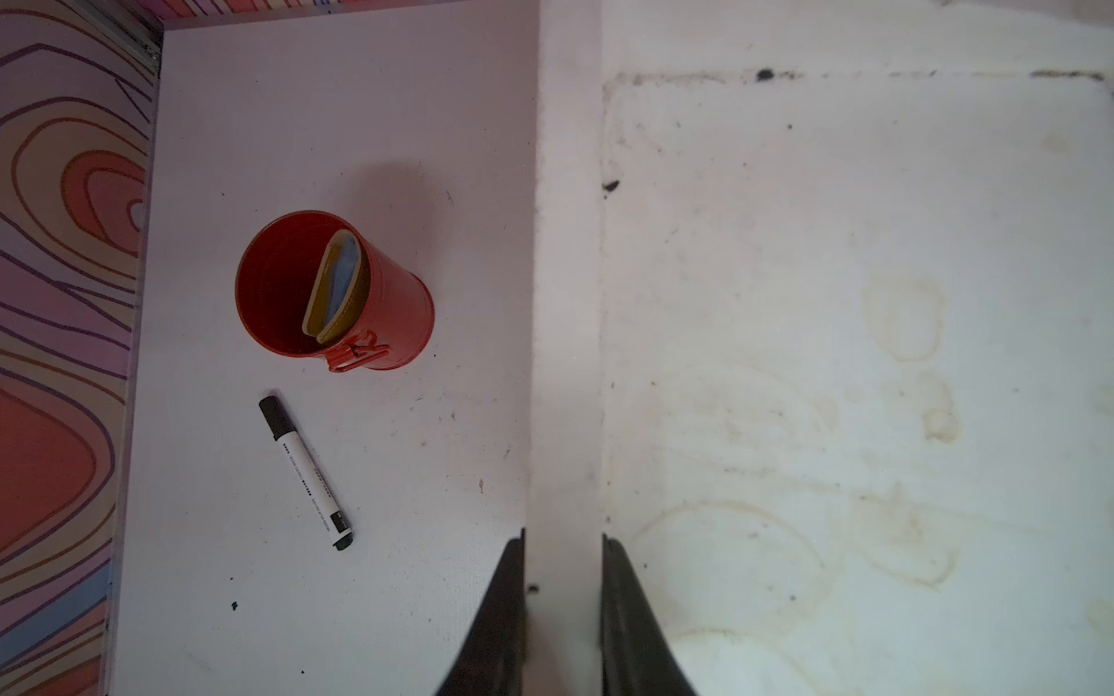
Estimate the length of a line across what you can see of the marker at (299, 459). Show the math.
Real span ≈ 14.9 cm
Endpoints: (265, 397), (347, 546)
Apparent span = √((347 - 265)² + (546 - 397)²) = 170 px
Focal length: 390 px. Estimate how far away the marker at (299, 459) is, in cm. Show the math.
Distance from the camera = focal length · real span / apparent span = 390 · 14.9 / 170 = 34.2 cm
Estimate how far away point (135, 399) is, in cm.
37.9
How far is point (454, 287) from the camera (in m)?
0.37
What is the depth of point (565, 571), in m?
0.08
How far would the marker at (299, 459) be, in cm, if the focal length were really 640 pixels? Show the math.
Distance from the camera = focal length · real span / apparent span = 640 · 14.9 / 170 = 56.1 cm
